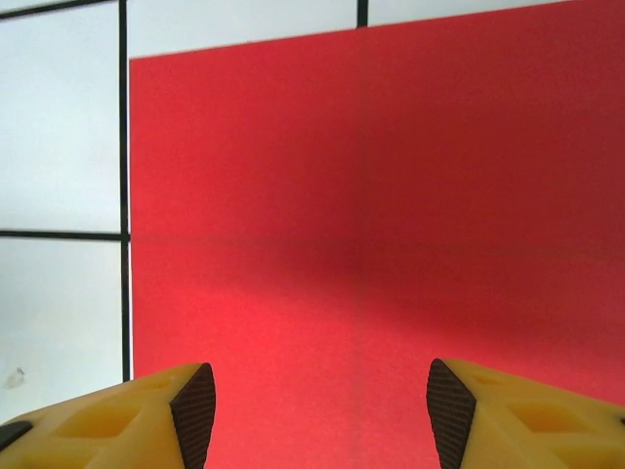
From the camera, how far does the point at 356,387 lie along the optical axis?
0.137m

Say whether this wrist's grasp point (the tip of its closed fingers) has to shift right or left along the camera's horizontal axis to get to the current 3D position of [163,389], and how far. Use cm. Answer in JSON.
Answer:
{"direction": "left", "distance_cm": 3.1}

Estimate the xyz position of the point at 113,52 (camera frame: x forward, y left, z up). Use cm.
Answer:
(16.0, 8.3, 7.8)

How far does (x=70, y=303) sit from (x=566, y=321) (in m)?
0.195

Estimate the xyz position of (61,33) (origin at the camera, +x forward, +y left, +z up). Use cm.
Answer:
(16.7, 11.0, 9.0)

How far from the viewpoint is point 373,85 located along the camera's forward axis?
0.131 metres

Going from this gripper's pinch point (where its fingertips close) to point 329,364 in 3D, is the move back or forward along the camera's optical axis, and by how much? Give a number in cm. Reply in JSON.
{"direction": "forward", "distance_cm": 4.7}

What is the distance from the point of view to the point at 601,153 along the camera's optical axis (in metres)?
0.113

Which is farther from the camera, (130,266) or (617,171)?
(130,266)

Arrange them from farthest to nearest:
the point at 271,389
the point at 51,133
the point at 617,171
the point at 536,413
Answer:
the point at 51,133 → the point at 271,389 → the point at 617,171 → the point at 536,413

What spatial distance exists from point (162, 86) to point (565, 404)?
0.163 m

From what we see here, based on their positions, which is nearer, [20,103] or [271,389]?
[271,389]

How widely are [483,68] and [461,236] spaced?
0.176 ft

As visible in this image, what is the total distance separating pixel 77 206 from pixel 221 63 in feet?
0.294

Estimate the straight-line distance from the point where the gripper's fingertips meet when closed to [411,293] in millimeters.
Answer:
51

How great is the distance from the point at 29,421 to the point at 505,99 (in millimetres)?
142

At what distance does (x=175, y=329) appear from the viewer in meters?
0.157

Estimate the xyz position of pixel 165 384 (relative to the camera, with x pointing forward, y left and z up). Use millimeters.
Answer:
(77, 29, -29)

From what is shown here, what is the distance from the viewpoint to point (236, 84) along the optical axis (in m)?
0.145

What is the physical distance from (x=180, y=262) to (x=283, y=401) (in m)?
0.068

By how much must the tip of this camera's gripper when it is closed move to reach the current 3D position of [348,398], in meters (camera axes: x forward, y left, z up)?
(0.045, -0.011, -0.023)

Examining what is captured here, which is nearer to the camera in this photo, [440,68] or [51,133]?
[440,68]

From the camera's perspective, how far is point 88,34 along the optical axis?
0.163 metres

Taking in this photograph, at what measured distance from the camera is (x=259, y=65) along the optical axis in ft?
0.466

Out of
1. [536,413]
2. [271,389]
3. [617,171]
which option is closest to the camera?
[536,413]

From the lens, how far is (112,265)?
0.165 meters

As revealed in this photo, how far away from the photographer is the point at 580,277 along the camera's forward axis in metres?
0.116
